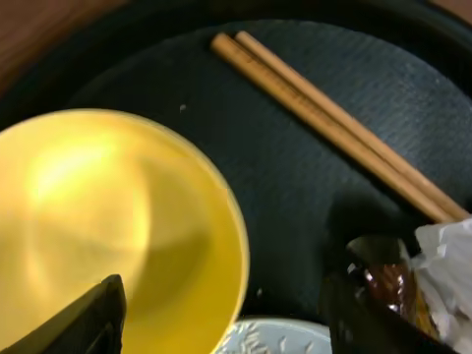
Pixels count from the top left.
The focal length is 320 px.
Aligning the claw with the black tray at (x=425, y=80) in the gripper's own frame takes 11.1 centimeters to the right and 4.4 centimeters up.
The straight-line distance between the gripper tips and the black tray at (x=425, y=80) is 16.3 centimeters.
